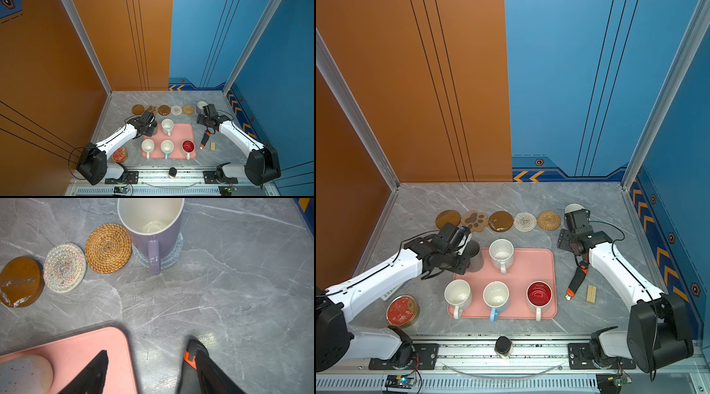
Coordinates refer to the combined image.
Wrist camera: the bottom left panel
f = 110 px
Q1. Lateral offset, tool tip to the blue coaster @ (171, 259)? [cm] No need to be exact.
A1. Best guess: 4cm to the right.

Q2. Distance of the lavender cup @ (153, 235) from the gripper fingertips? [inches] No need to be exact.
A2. 5in away.

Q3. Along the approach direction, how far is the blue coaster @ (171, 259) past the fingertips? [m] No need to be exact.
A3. That'd be 0.16m.

